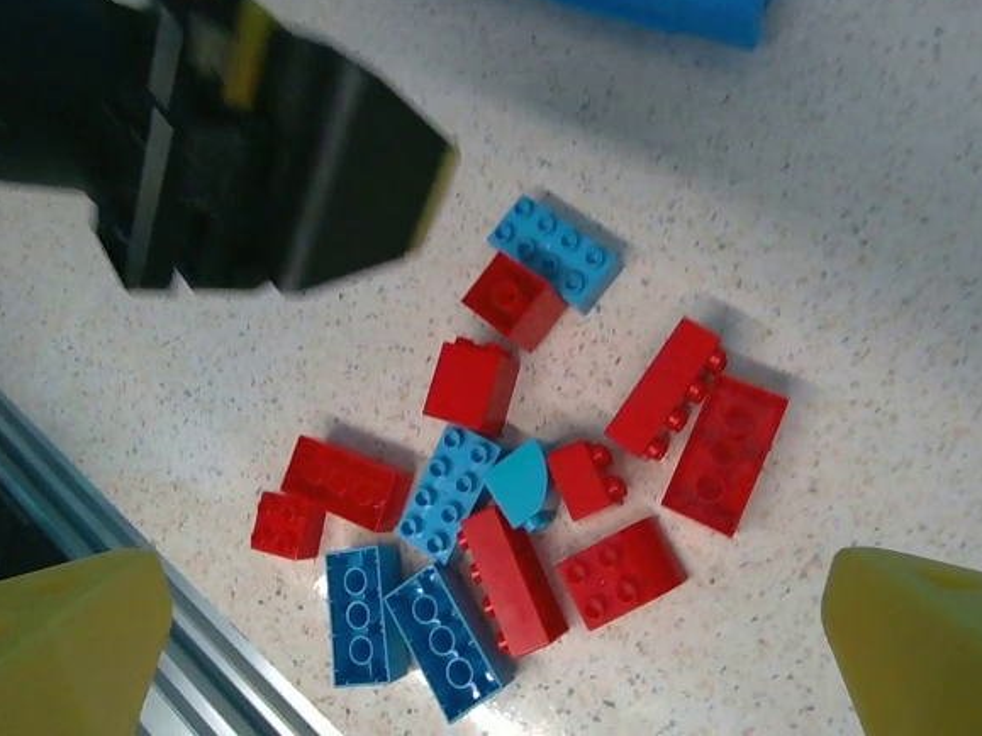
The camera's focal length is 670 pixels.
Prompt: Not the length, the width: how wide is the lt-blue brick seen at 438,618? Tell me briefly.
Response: Somewhere near 37 mm.

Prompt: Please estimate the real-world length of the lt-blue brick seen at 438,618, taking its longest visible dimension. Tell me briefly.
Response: Estimated 63 mm.

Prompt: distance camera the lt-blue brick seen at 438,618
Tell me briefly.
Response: Roughly 312 mm from the viewpoint.

